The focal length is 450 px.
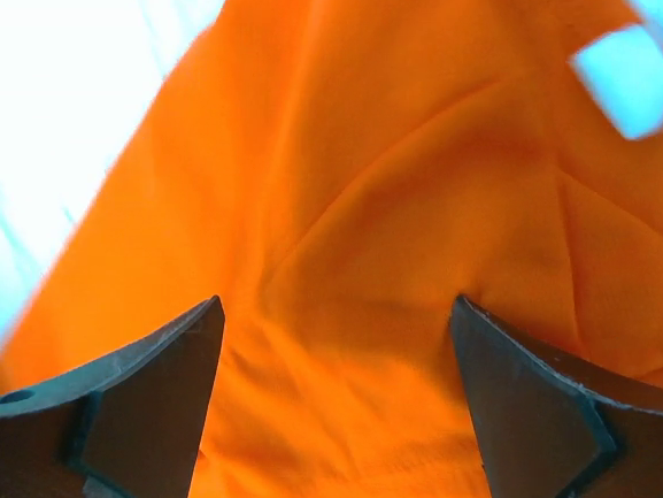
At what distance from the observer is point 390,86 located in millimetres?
139

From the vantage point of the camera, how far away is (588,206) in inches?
4.94

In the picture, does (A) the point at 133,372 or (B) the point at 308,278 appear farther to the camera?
(B) the point at 308,278

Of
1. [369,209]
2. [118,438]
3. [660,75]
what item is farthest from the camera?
[369,209]

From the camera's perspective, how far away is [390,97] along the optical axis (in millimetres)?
139

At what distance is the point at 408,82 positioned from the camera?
137 mm

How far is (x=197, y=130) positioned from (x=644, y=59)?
0.150 metres

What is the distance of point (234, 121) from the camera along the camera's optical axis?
0.557 ft

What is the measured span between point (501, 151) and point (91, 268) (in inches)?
8.06

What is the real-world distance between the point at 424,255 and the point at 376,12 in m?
0.076

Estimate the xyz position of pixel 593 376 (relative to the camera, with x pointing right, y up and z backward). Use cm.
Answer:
(4.9, -2.4, -8.3)

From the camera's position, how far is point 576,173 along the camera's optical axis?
125 millimetres

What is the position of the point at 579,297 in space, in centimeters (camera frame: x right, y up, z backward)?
(7.2, -1.4, -12.9)

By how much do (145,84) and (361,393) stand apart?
15.3 centimetres

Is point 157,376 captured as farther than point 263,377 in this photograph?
No

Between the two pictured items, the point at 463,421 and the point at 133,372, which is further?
the point at 463,421

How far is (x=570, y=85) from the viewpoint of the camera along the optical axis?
0.121 meters

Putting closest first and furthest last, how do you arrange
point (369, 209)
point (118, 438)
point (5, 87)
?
point (118, 438) < point (369, 209) < point (5, 87)

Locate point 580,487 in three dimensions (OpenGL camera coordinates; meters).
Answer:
(0.040, -0.038, -0.070)

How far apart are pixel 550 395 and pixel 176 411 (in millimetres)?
83

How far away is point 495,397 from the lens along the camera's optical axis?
0.358 ft

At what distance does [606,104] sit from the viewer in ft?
0.388

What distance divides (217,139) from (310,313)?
0.077m
